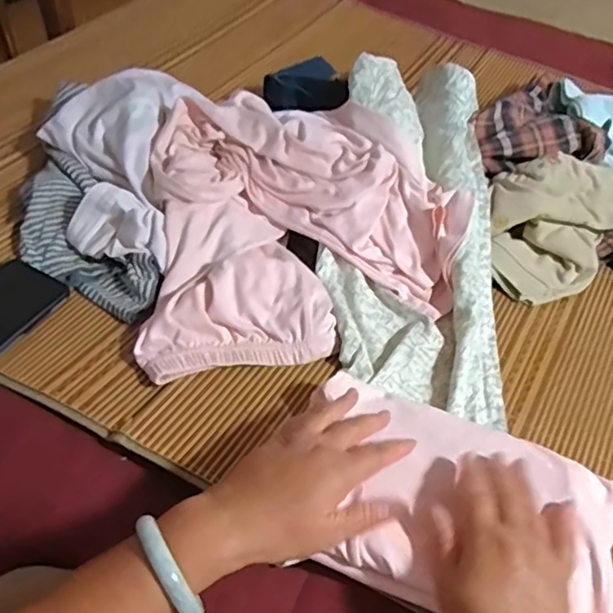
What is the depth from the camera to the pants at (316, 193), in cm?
65.6
